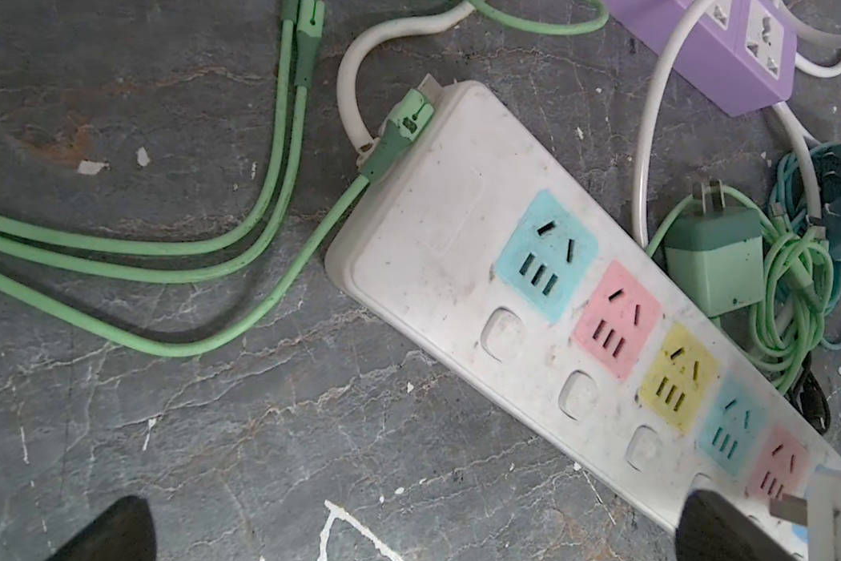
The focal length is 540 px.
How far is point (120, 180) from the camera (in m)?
0.163
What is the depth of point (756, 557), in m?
0.074
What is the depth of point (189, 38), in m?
0.176
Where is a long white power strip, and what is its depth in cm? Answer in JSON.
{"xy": [475, 247], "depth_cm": 18.2}
